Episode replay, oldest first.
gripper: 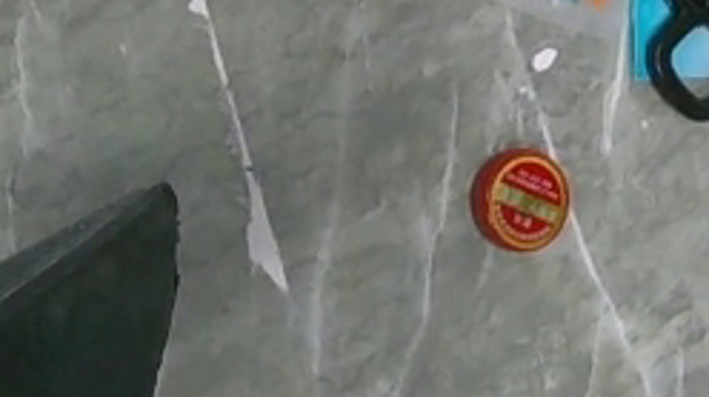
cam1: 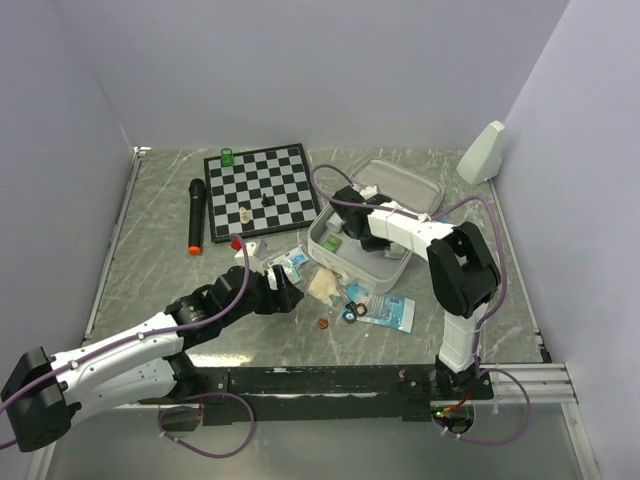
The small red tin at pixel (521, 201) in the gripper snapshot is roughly three centimetres across.
